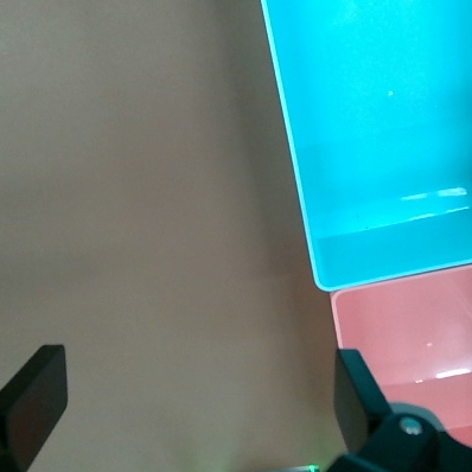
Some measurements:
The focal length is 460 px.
Along the approach direction, how far is the blue bin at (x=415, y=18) past the fingertips?
333 millimetres
sideways and vertical correction to aim the gripper at the blue bin?
201 millimetres to the right / 202 millimetres up
